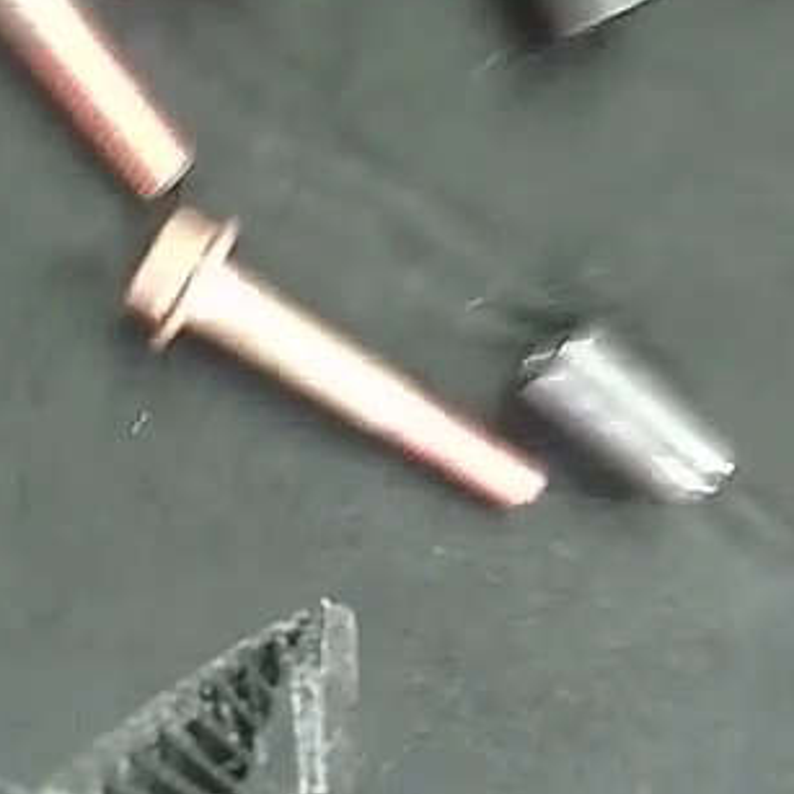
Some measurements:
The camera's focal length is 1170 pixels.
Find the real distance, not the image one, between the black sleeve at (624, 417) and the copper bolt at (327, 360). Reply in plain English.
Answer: About 5.3 cm.
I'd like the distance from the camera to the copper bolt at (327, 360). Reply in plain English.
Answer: Roughly 19.3 cm.
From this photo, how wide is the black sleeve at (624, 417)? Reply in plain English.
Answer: It measures about 1.8 cm.
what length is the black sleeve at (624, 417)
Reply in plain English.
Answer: It's about 4.2 cm long.
